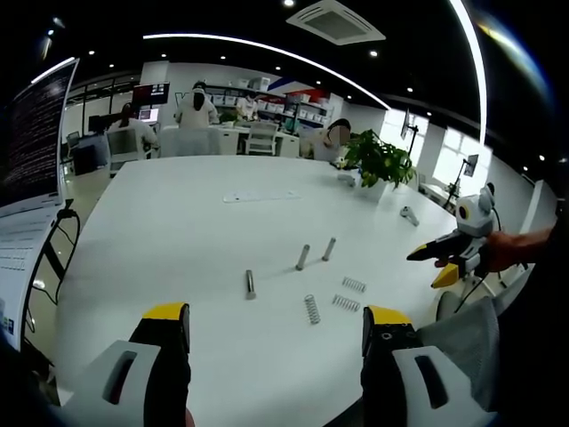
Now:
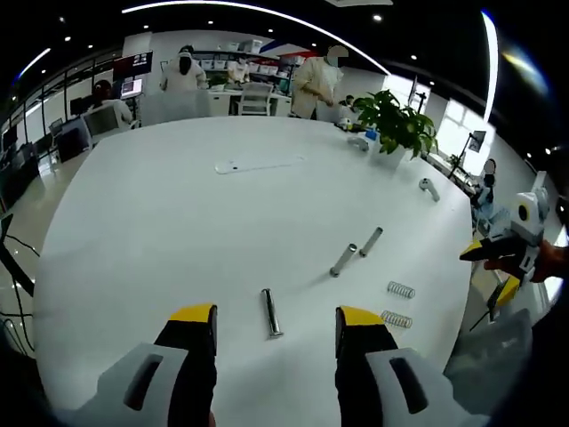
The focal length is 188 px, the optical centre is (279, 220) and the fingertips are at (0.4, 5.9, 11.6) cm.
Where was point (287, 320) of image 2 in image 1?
[261, 291]
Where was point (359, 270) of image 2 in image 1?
[320, 268]
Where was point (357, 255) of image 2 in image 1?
[320, 259]
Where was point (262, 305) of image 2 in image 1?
[244, 280]
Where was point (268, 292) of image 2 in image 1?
[250, 272]
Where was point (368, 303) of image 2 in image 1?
[324, 289]
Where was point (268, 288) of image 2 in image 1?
[250, 270]
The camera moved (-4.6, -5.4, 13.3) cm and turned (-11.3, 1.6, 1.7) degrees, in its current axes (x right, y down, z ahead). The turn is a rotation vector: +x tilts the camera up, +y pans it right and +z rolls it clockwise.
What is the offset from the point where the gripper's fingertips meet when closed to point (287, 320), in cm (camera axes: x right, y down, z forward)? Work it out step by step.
Match in image 1: (261, 291)
Lens distortion: too large to triangulate
Depth ≈ 19.4 cm
Right of the camera ≈ 0.9 cm
Down from the camera ≈ 11.4 cm
From the fingertips = (right, down, depth) − fingertips = (0.9, 11.4, 19.4) − (0.4, 5.9, 11.6) = (0.5, 5.5, 7.8) cm
Between the fingers? no
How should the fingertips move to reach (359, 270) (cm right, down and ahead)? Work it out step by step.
Match in image 1: (320, 268)
Lens distortion: too large to triangulate
Depth ≈ 26.6 cm
Right of the camera ≈ 12.4 cm
Down from the camera ≈ 7.7 cm
From the fingertips = (right, down, depth) − fingertips = (12.4, 7.7, 26.6) − (0.4, 5.9, 11.6) = (12.0, 1.8, 15.0) cm
Between the fingers? no
